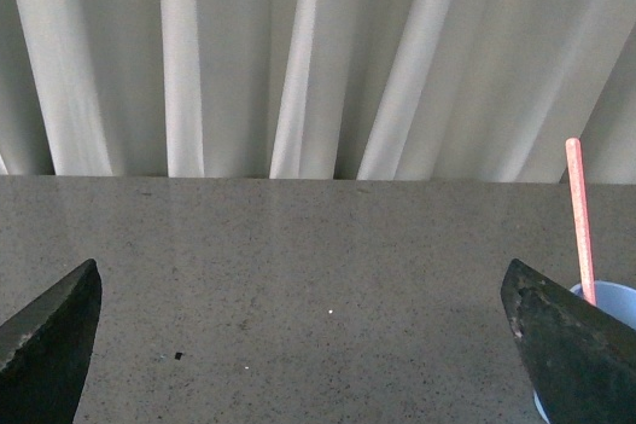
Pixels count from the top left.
Left of the end effector or right of it, where's the blue cup near (616, 298)?
Answer:
right
Going 0.36 m along the direction the fingers point: short of the blue cup near (616, 298) still? Yes or no?
Answer:
no
Which way in the onboard image, up or down, gets the tool pointing at the blue cup near (616, 298)?
Answer:
down
